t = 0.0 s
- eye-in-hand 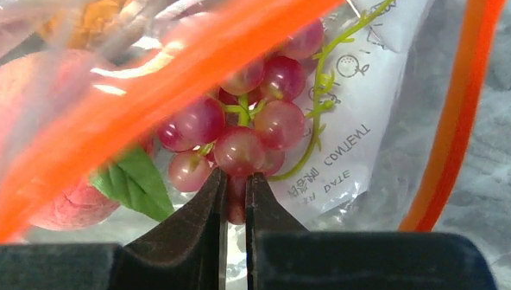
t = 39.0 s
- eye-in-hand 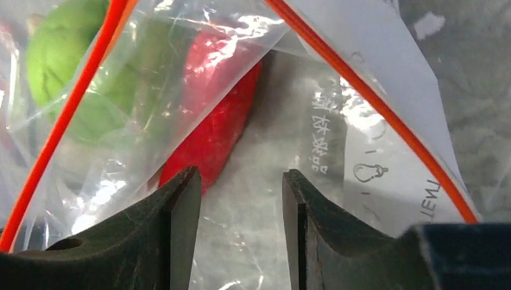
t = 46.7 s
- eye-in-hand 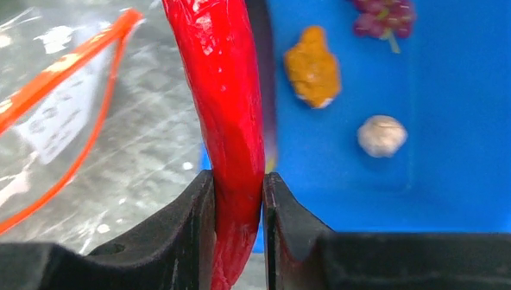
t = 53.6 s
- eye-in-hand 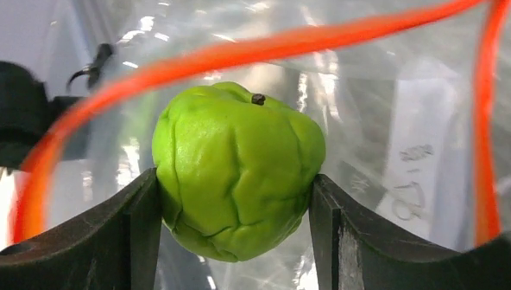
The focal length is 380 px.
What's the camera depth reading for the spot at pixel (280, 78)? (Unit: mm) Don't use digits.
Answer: two hundred thirty-four millimetres
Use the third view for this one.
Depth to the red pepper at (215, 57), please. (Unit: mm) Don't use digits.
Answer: one hundred fifteen millimetres
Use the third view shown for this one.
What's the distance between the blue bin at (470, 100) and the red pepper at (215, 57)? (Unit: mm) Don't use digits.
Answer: three hundred sixty-two millimetres
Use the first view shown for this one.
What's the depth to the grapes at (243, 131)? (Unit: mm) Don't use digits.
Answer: one hundred thirty-one millimetres
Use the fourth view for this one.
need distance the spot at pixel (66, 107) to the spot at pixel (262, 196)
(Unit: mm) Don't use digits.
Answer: two hundred eighty-nine millimetres
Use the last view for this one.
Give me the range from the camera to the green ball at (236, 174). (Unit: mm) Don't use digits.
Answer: one hundred nineteen millimetres
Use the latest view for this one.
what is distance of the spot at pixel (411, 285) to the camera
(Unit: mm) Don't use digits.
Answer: fifty-one millimetres
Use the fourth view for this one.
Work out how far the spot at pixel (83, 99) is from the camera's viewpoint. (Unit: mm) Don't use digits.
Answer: three hundred sixty-three millimetres
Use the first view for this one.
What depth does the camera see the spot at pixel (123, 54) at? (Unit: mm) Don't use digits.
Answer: one hundred thirty-seven millimetres
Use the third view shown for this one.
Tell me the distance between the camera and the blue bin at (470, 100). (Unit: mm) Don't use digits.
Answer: three hundred eighty-eight millimetres
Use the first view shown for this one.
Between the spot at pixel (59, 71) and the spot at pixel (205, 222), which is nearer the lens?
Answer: the spot at pixel (205, 222)
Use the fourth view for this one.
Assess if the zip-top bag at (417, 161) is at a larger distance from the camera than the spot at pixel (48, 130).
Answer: no
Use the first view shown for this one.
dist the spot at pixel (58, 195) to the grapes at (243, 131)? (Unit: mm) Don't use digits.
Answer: sixty-nine millimetres
